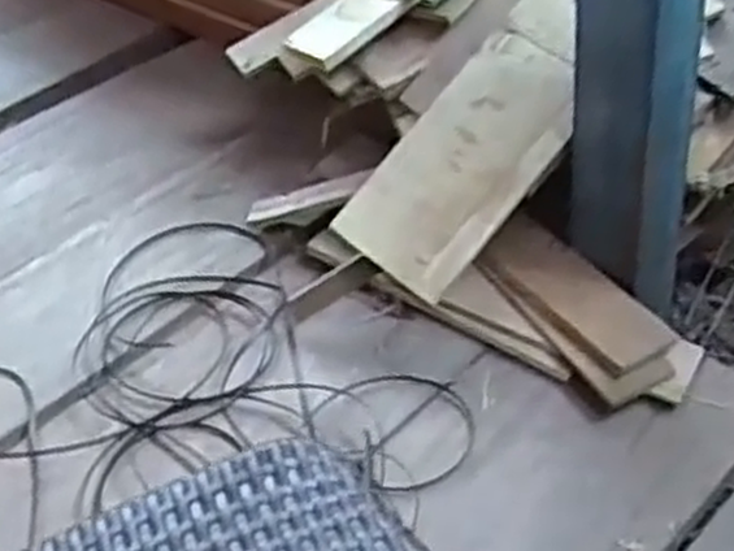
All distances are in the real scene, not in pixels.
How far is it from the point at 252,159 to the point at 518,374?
560 mm

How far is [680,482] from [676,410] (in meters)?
0.098

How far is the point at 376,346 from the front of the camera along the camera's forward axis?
1277mm

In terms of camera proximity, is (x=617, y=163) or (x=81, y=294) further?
(x=81, y=294)

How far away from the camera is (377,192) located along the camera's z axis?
49.84 inches

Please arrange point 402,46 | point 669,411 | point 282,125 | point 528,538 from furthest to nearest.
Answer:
1. point 282,125
2. point 402,46
3. point 669,411
4. point 528,538

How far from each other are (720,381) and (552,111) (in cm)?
37.6

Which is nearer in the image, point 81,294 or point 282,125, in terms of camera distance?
point 81,294

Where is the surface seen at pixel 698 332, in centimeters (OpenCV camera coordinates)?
(48.3, 8.2, 150.1)

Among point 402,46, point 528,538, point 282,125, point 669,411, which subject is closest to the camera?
point 528,538

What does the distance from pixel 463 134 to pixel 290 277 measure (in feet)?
0.976

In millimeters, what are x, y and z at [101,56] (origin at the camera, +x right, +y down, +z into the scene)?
(-488, -403, 1910)

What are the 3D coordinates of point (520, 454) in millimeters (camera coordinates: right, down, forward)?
(170, 198, 1147)

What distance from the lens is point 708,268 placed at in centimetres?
158.2

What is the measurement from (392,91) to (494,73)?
136 millimetres

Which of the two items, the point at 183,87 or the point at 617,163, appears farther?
the point at 183,87

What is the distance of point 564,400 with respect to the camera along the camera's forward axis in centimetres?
120.7

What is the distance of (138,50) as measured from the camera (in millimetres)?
1917

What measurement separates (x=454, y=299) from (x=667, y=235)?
27.5 centimetres

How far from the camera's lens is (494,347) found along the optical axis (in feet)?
4.189

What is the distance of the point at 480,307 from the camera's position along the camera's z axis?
1.256 meters

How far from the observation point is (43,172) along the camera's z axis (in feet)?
5.183

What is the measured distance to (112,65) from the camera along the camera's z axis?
1.861 m
